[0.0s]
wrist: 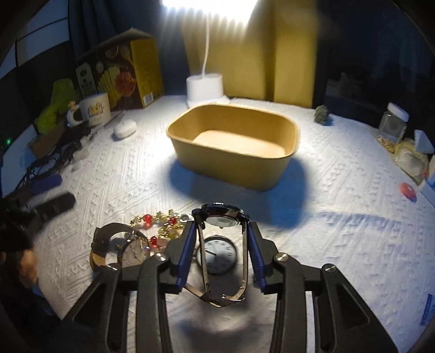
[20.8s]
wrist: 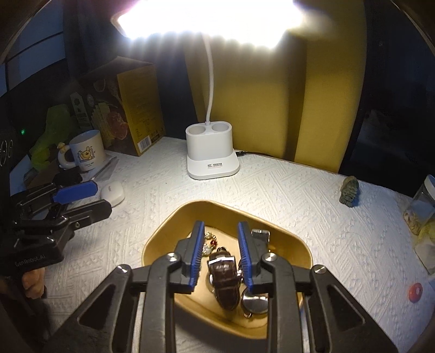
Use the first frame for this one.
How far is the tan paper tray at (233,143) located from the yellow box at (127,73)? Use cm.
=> 37.1 cm
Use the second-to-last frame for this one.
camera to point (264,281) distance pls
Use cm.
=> 6.6 cm
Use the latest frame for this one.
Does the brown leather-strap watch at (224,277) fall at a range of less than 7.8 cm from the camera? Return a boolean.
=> false
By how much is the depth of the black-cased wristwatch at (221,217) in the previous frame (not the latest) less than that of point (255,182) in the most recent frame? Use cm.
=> 18.0 cm
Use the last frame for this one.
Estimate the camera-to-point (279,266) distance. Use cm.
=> 7.0 cm
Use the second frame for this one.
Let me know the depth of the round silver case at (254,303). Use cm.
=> 13.5 cm
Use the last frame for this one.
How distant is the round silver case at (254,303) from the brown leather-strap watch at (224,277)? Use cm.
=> 5.7 cm
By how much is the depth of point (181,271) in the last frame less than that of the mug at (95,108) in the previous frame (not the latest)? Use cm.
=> 26.2 cm
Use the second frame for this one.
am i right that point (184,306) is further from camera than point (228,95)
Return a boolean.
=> false
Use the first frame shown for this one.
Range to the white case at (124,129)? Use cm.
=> 29.7 cm
